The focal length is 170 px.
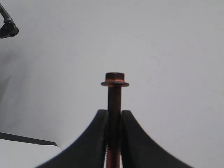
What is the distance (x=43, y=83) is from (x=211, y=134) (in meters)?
0.800

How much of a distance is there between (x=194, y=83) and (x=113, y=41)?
38.5 centimetres

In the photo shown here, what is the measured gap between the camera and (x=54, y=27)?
0.913m

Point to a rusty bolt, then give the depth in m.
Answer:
(114, 79), 0.124 m

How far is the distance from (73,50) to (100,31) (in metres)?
0.166

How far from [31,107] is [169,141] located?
2.383 ft

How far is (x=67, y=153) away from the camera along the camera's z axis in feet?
0.223

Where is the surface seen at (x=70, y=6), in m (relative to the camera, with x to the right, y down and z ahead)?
(-0.213, -0.363, 0.897)

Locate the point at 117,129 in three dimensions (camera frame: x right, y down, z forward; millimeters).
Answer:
(3, 37, 120)

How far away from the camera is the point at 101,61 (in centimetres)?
81.2

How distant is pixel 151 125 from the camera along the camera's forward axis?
669 mm

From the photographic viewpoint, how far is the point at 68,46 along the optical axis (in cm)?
88.5

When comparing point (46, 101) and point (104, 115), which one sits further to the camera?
point (46, 101)

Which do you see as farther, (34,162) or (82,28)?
(82,28)

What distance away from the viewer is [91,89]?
82.3 centimetres

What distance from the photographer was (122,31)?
2.619ft

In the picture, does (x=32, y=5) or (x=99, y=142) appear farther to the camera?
(x=32, y=5)

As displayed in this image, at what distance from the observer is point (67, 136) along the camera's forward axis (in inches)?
32.34
